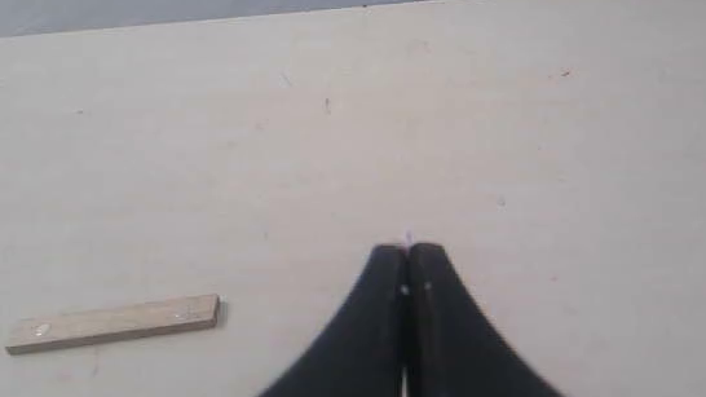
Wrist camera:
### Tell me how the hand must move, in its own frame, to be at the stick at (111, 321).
left 16.2 centimeters, down 15.3 centimeters, forward 19.4 centimeters

